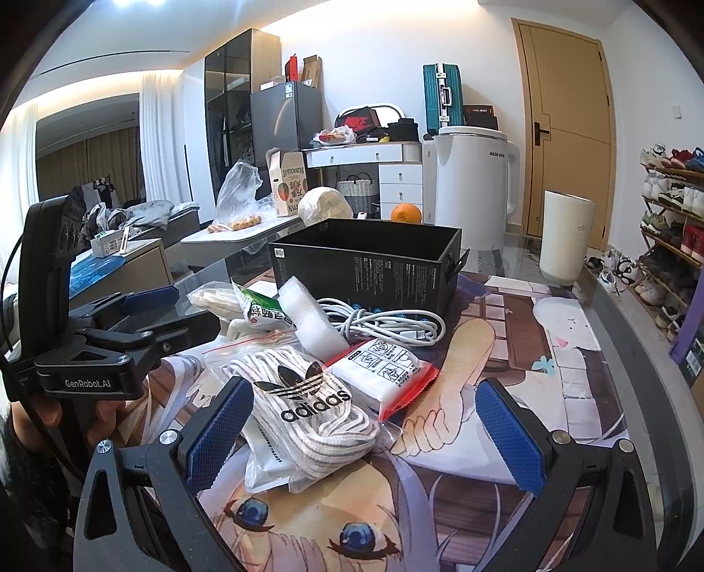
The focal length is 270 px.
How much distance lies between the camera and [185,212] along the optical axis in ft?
5.121

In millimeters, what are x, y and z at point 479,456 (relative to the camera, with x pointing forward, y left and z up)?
(131, -67, -90)

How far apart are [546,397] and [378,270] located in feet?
0.554

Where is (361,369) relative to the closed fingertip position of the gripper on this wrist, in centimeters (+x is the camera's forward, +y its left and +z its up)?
(4.2, 0.4, -0.5)

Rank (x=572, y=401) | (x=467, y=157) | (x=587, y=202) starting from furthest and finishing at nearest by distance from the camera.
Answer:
(x=467, y=157) → (x=587, y=202) → (x=572, y=401)

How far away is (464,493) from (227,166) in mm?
3185

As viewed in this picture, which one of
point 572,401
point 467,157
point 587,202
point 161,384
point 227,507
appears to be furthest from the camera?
point 467,157

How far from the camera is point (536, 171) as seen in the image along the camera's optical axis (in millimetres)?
1790

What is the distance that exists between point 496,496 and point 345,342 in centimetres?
14.7

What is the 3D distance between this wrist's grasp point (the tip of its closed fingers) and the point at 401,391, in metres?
0.041

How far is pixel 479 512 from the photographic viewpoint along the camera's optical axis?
100 millimetres

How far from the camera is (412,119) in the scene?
167.4cm

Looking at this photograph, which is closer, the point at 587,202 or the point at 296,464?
the point at 296,464

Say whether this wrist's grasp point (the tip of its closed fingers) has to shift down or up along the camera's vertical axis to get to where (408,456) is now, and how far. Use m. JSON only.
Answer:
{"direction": "down", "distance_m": 0.052}

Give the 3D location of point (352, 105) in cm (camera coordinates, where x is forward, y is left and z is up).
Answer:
(205.6, 12.1, 188.9)

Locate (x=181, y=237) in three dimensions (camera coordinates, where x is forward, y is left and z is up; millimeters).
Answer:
(1569, 1320, 484)

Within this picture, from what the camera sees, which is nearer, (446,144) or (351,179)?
(446,144)

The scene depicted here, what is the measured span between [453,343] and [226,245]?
1058 millimetres

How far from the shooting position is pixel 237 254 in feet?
1.661

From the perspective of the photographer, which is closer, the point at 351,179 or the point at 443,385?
the point at 443,385

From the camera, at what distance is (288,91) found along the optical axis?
171.6cm

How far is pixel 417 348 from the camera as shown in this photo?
0.734 ft

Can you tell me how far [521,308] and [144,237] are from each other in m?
1.925

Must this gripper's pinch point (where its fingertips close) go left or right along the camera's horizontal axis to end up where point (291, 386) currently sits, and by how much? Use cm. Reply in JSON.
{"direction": "left", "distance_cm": 4.4}

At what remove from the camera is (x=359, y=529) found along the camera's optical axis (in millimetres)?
99

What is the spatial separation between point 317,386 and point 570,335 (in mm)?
250

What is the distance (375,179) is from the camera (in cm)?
208.6
